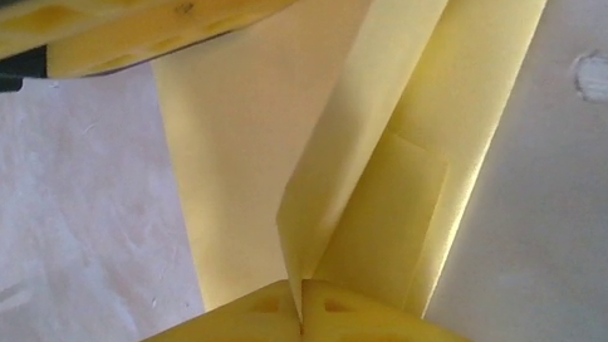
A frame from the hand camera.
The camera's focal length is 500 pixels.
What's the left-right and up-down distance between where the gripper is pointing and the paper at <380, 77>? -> Relative to where the gripper currently aims, the paper at <380, 77> lies 13 mm right and 43 mm up.
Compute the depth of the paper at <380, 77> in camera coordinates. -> The camera sees the paper at <380, 77> at a depth of 83 mm.
